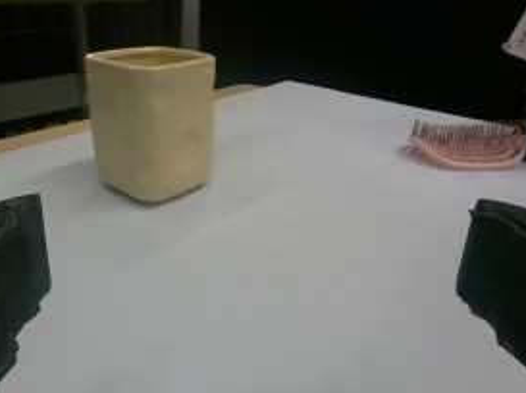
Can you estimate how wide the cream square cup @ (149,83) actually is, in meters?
0.10 meters
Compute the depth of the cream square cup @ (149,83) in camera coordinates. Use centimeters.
29 centimeters
